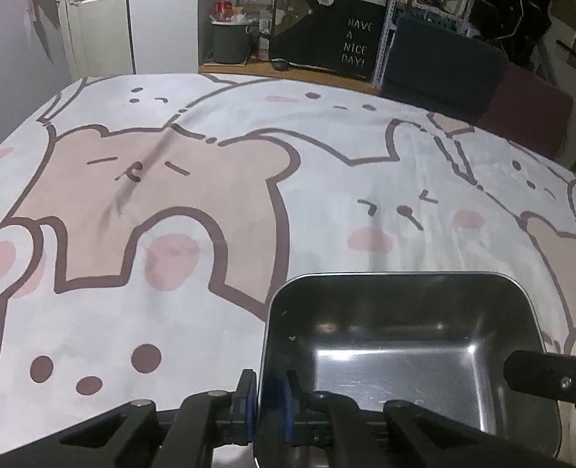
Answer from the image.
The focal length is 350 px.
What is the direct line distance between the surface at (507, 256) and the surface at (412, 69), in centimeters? 93.6 centimeters
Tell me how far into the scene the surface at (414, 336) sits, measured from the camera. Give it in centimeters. 18.4 centimeters
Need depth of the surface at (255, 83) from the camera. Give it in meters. 0.535 meters
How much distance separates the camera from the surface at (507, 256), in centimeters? 32.9 centimeters
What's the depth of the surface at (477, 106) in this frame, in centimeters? 105.6 centimeters
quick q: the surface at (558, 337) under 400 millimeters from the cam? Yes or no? yes
